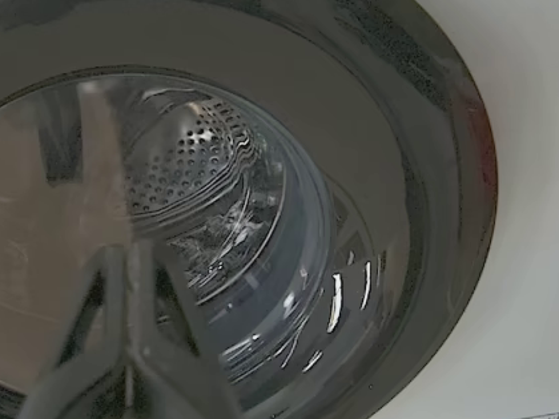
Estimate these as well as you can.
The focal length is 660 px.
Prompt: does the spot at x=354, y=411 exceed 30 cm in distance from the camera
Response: Yes.

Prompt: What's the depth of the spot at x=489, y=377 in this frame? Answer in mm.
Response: 666 mm.

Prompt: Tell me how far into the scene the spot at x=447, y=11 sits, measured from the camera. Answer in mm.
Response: 450 mm.

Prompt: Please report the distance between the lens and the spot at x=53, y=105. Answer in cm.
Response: 44.0 cm.

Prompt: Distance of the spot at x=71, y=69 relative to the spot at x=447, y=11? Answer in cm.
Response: 24.1 cm.

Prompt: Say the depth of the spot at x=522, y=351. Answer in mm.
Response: 658 mm.

